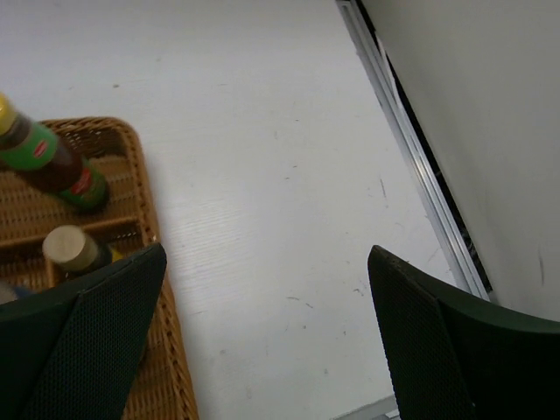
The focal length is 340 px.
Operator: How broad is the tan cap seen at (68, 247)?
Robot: 3.6 centimeters
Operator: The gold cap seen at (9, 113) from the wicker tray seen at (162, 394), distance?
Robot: 29.1 centimeters
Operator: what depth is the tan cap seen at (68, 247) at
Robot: 24.2 centimeters
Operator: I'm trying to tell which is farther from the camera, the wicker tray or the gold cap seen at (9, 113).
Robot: the wicker tray
